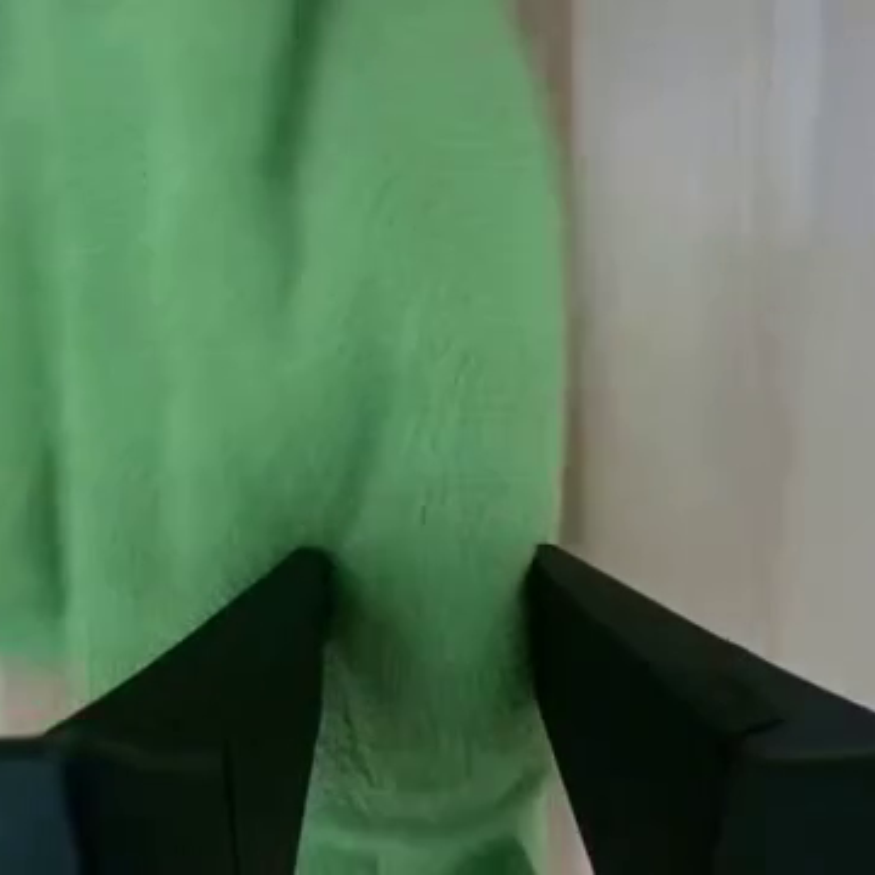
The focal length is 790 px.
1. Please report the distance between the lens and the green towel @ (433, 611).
about 10.1 centimeters
